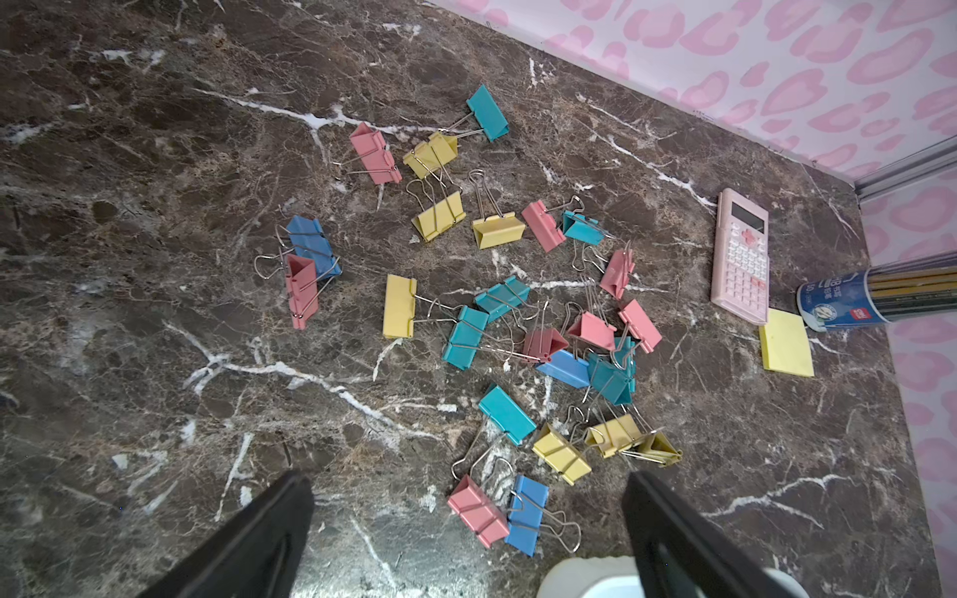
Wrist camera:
The gripper's remaining advance to be level with the box at (x=584, y=579) is 0.089 m.
The lateral offset of the box at (x=584, y=579) from the gripper fingertips is 0.099 m to the right.
Per the wrist feed, pointing the jaws at the box at (x=584, y=579) needs a move down.
